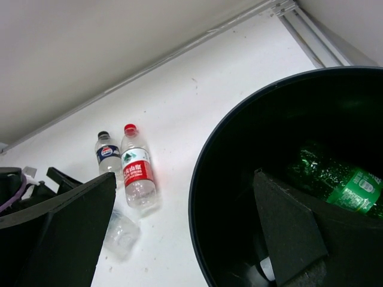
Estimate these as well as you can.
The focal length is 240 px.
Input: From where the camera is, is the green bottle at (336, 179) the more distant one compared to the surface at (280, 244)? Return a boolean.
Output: true
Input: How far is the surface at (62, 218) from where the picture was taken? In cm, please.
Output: 8.8 centimetres
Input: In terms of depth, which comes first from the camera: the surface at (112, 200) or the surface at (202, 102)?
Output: the surface at (112, 200)
